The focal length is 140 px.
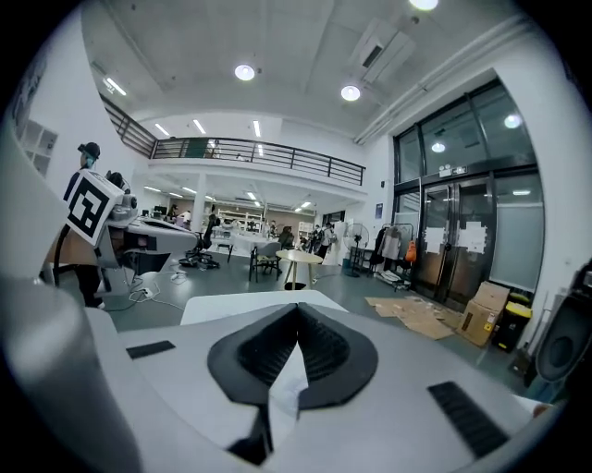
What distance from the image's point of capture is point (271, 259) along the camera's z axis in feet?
8.266

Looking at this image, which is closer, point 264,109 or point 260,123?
point 264,109

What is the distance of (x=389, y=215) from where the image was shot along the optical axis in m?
3.562

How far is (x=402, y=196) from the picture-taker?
3.346 metres

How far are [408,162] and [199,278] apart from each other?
5699 mm

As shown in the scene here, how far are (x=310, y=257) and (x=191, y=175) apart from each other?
4.916m

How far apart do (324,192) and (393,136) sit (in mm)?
3006

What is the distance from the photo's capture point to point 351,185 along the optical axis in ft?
14.284

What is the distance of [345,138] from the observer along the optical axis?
445.4 centimetres

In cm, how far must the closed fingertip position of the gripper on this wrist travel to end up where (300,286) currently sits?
180.1

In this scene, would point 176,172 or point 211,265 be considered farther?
point 176,172

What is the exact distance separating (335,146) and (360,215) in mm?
2645

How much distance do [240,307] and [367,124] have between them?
6475 millimetres

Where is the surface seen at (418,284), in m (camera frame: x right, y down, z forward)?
(2.771, 1.142, 2.548)

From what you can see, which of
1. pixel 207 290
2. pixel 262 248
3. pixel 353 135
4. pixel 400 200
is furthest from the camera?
pixel 353 135

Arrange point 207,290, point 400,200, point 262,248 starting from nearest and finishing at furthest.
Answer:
point 207,290
point 262,248
point 400,200

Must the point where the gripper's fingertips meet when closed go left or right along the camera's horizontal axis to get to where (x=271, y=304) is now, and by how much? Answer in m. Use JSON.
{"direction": "left", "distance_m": 0.098}

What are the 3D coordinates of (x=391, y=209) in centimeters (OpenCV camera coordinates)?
(267.4, -74.1, 355.9)

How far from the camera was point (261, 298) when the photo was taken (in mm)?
533

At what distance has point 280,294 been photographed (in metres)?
0.600

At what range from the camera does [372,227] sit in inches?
159.46

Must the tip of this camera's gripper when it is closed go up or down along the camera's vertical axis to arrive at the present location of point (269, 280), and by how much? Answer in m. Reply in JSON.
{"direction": "down", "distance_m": 0.823}

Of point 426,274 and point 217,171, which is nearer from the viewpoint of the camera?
point 426,274

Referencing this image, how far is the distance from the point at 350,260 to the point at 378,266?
0.952 metres

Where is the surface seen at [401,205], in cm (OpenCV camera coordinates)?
(290.1, -82.9, 337.2)

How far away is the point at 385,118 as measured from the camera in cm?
305.6

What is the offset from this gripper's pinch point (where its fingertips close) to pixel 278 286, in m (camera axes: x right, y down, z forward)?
(-0.342, 0.859, 2.238)
